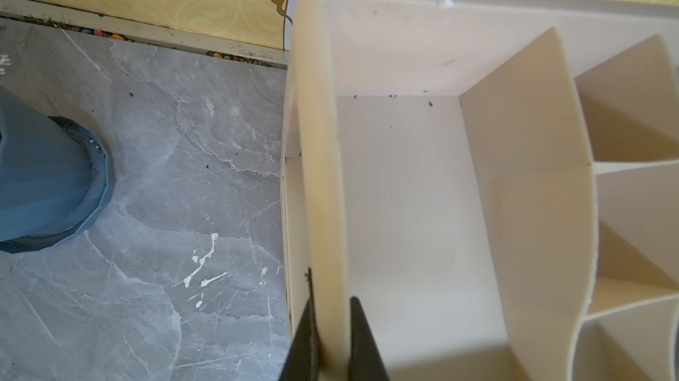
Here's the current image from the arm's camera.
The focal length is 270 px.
- the potted plant side relative to gripper (left/right): Left
- forward reach from the jaw tips to the potted plant: 5 inches
